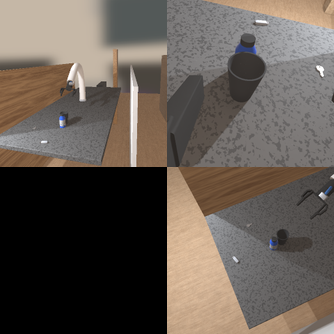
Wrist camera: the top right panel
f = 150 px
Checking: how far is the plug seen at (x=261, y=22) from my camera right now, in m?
0.511 m
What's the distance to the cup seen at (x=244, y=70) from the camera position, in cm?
32.2 cm
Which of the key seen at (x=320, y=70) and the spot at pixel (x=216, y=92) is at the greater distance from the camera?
The key seen at (x=320, y=70)
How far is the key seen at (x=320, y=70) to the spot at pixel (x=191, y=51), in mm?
354 mm
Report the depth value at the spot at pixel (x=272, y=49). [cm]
44.9 cm
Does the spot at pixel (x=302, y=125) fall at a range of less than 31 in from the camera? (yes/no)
Yes
